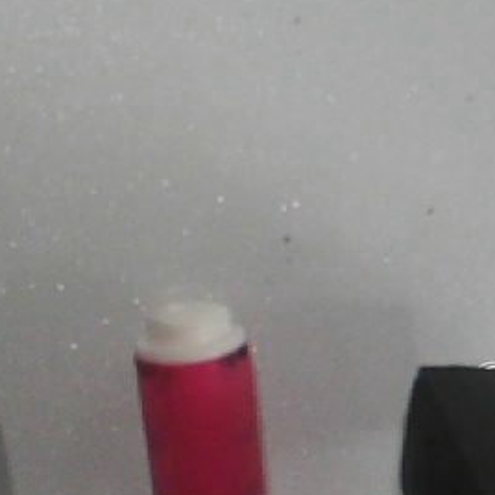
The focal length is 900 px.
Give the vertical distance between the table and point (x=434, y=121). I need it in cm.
It's 0.0 cm up.
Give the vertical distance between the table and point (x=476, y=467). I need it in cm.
Its height is 4.0 cm.
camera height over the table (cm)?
The camera is at 12.8 cm.
